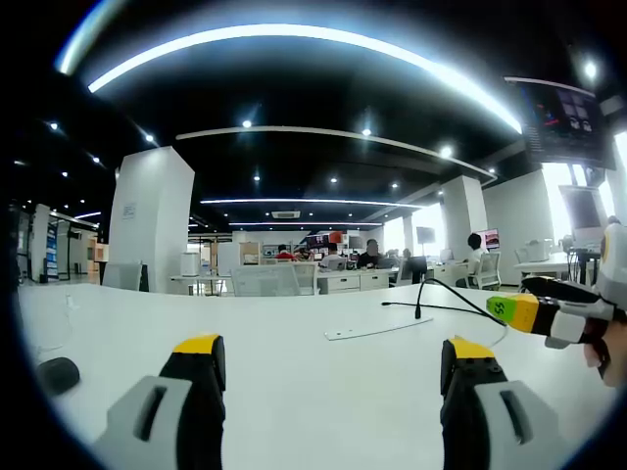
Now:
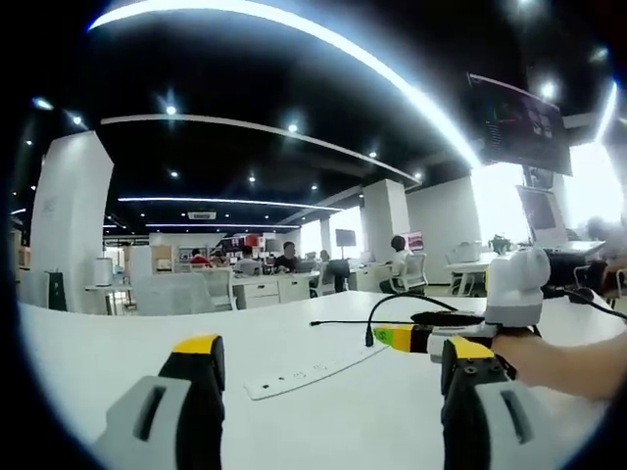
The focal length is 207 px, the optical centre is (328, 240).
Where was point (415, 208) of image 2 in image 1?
[493, 204]
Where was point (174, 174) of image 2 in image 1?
[254, 179]
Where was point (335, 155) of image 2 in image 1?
[410, 154]
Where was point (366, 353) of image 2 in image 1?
[413, 323]
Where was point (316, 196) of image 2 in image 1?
[396, 194]
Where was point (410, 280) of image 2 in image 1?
[485, 279]
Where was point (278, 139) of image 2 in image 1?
[352, 142]
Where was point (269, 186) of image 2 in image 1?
[349, 186]
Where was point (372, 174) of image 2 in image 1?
[448, 171]
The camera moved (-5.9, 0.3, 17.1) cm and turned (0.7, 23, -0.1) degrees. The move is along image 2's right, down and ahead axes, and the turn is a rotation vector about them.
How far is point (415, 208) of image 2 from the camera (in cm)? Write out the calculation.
In image 1: (493, 204)
Lens distortion: too large to triangulate
Depth by eye ≈ 557.5 cm
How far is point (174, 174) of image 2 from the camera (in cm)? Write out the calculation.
In image 1: (254, 179)
Lens distortion: too large to triangulate
Depth by eye ≈ 322.8 cm
